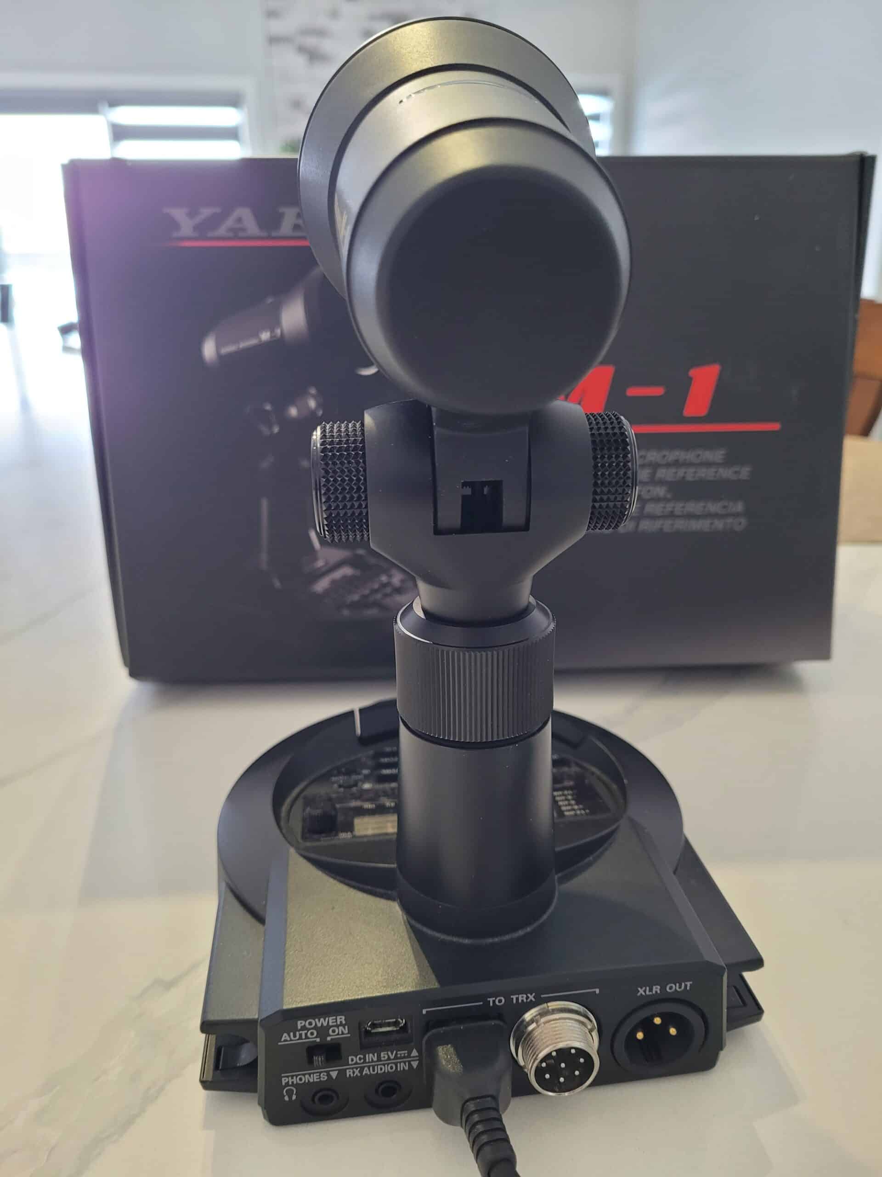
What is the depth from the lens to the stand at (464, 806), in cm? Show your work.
Opposite edges: (487, 412), (487, 1155)
Real size across the line of sight ≈ 20.7 cm
Apparent size = 1155 - 412 = 743 px
Focal length ≈ 880 px
Depth = focal length · real size / apparent size = 880 · 20.7 / 743 = 24.5 cm
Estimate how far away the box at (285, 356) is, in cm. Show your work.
Opposite edges: (87, 413), (847, 408)
Real size across the line of sight ≈ 37.2 cm
Apparent size = √((847 - 87)² + (413 - 408)²) = 760 px
Depth = focal length · real size / apparent size = 880 · 37.2 / 760 = 43.1 cm
